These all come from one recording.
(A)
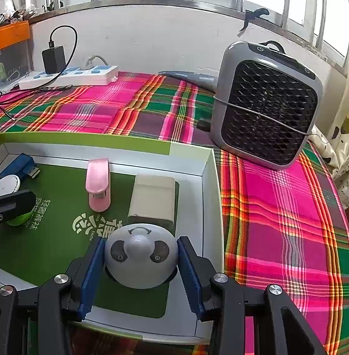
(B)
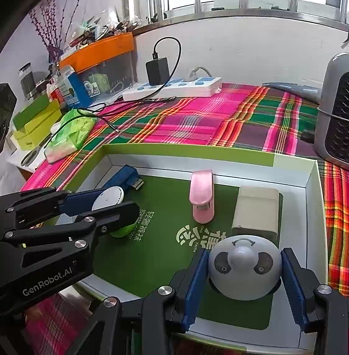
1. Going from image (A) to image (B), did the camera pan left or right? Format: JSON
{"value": "left"}
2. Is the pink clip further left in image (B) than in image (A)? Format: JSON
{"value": "no"}
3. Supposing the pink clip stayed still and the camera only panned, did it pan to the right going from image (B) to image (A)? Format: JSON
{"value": "yes"}
